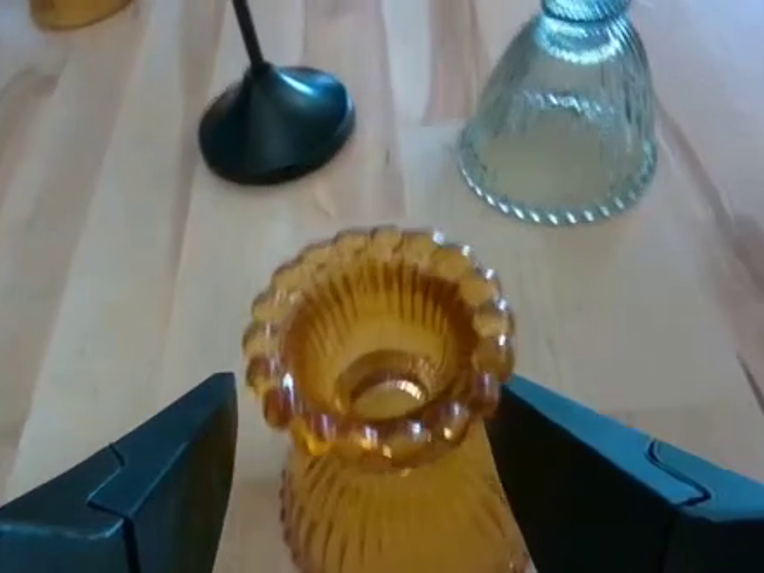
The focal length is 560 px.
Query: The black holder at [278, 123] — how much sideways and how much up or down to line up?
A) right by 2.8 cm, up by 4.7 cm
B) left by 2.8 cm, down by 4.7 cm
C) right by 2.8 cm, down by 4.7 cm
D) left by 2.8 cm, up by 4.7 cm
Result: D) left by 2.8 cm, up by 4.7 cm
Query: Would the hand remain short of the black holder at [278, 123] following a 8 cm forward move along its axis?
A) No
B) Yes
Result: B) Yes
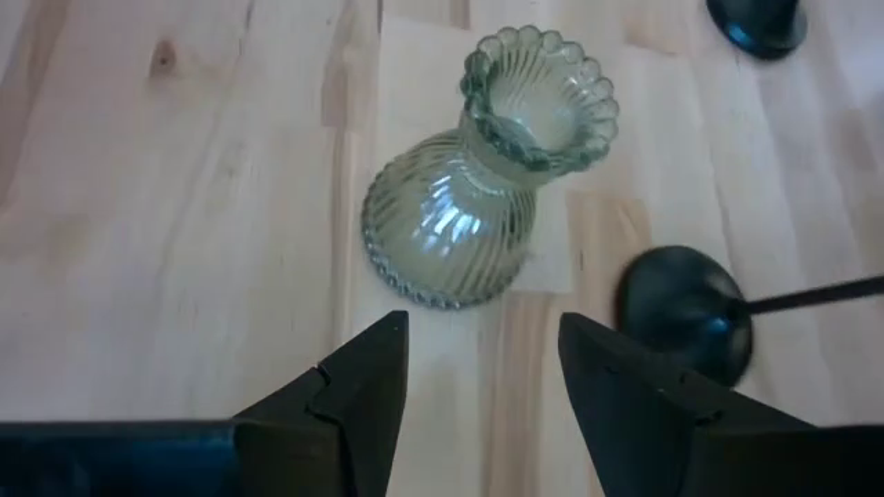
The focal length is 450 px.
Query: The black holder at [763, 25] — how much sideways and how much up or down to line up?
A) right by 17.2 cm, down by 9.1 cm
B) right by 17.2 cm, up by 9.1 cm
C) left by 17.2 cm, up by 9.1 cm
D) left by 17.2 cm, down by 9.1 cm
Result: B) right by 17.2 cm, up by 9.1 cm
Query: Would the hand remain short of the black holder at [763, 25] following a 25 cm forward move along its axis?
A) Yes
B) No
Result: B) No
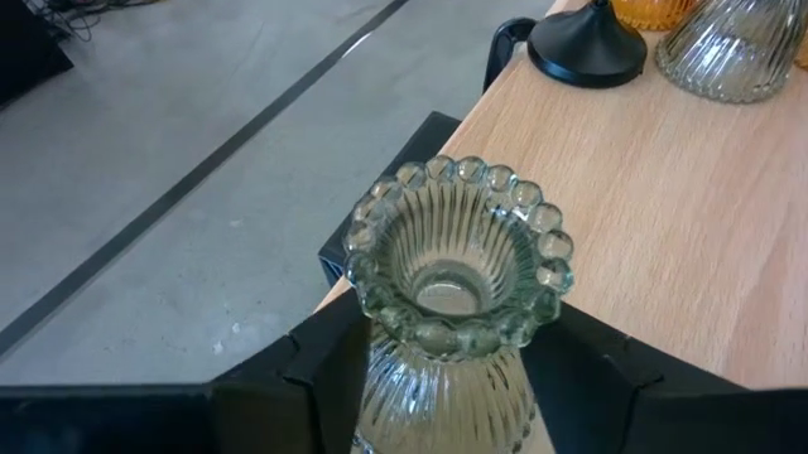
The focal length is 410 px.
Query: The black holder at [587, 49] — how much sideways and how much up or down to line up?
A) left by 8.5 cm, down by 7.2 cm
B) right by 8.5 cm, down by 7.2 cm
C) right by 8.5 cm, up by 7.2 cm
D) left by 8.5 cm, up by 7.2 cm
Result: C) right by 8.5 cm, up by 7.2 cm
Query: Would the hand remain short of the black holder at [587, 49] following a 20 cm forward move along its axis?
A) No
B) Yes
Result: A) No
